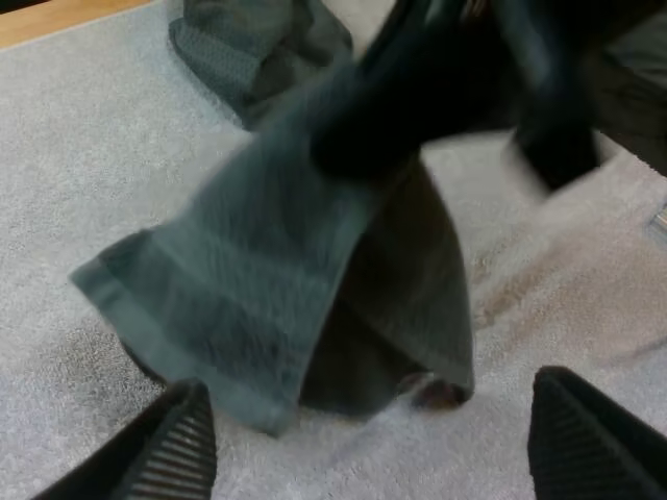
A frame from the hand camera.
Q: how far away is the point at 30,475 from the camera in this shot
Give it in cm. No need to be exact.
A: Roughly 38 cm
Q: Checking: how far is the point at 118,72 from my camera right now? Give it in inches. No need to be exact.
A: Roughly 24 in
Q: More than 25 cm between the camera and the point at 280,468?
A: Yes
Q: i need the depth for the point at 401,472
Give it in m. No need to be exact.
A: Roughly 0.42 m
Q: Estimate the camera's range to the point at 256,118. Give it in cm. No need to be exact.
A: Roughly 58 cm
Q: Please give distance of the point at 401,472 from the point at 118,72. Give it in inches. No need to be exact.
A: Roughly 18 in
